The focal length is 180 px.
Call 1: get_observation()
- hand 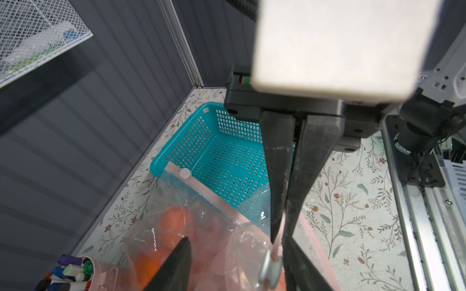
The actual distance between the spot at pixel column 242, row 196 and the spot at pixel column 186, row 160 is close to 7.7 inches.
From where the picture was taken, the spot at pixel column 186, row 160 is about 20.5 inches away.
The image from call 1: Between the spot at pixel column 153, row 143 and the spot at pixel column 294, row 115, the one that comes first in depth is the spot at pixel column 294, row 115.
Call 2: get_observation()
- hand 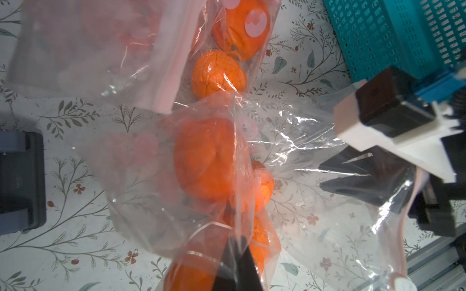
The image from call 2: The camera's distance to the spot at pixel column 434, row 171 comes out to 4.5 inches.
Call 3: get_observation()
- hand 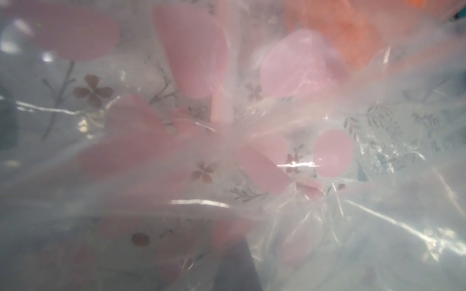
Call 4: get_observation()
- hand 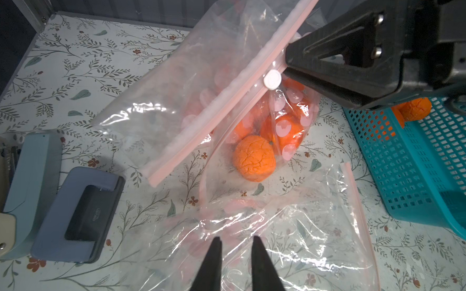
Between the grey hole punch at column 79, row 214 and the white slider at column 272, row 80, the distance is 11.0 inches.
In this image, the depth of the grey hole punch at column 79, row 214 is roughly 9.1 inches.
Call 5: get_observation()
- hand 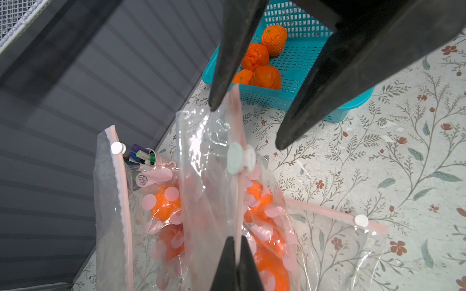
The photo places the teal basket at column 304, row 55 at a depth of 17.4 inches.
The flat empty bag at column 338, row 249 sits 10.5 inches from the camera.
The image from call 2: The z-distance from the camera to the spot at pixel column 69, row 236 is 8.5 inches.
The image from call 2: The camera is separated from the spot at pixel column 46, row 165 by 8.7 inches.
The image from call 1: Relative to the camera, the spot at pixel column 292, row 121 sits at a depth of 4.0 inches.
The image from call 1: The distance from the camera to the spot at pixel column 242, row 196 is 17.4 inches.
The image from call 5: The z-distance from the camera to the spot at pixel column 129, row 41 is 18.4 inches.
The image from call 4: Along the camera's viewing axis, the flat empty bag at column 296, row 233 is 11.1 inches out.
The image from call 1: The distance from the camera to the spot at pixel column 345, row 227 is 13.9 inches.
